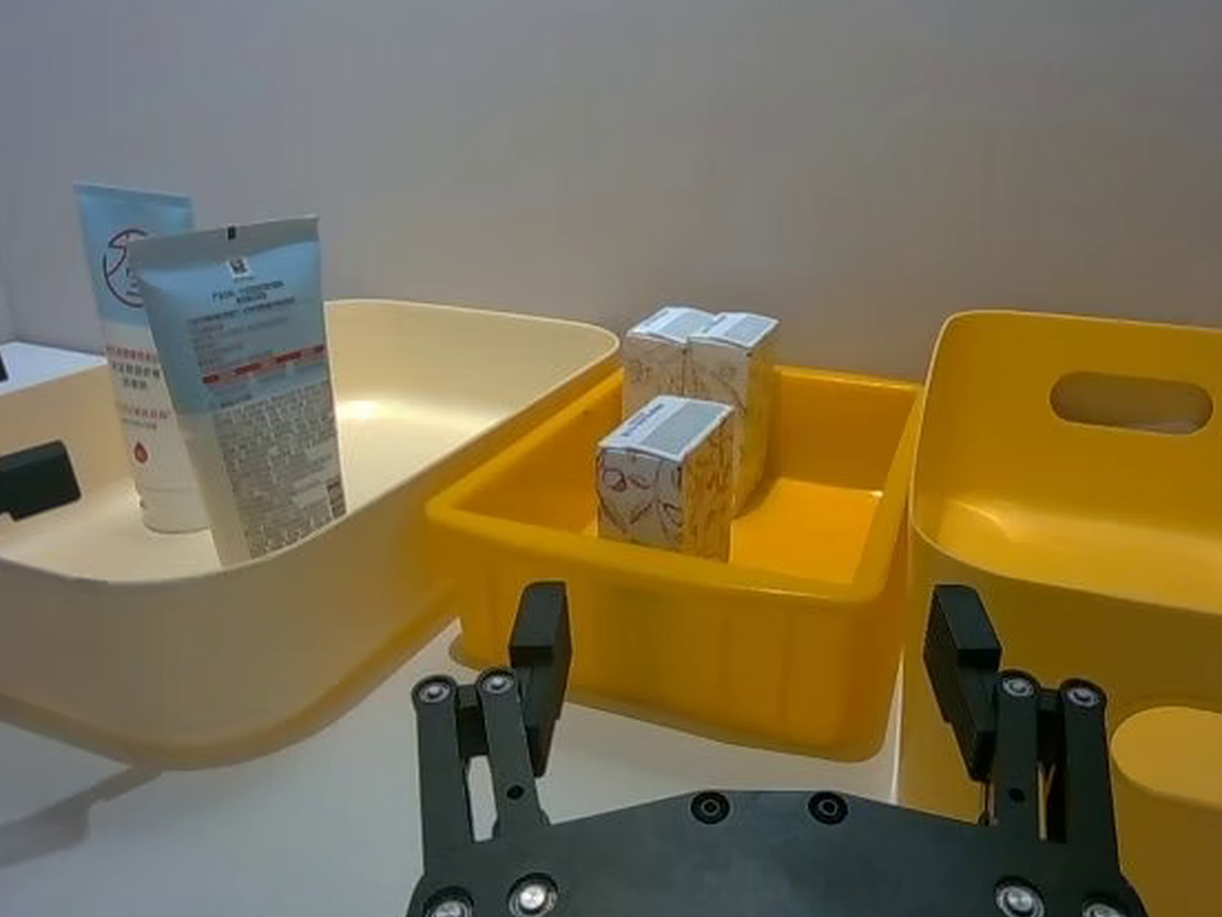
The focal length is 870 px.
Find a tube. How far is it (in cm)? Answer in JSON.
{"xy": [233, 297], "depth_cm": 32.3}
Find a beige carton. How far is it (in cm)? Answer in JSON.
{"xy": [665, 464], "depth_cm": 31.5}
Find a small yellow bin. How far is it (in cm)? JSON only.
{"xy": [769, 647], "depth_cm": 30.9}
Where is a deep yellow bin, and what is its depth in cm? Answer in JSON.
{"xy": [1167, 501], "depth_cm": 47.5}
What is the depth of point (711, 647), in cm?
31.9
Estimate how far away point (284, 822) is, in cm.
28.9
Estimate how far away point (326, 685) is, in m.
0.335
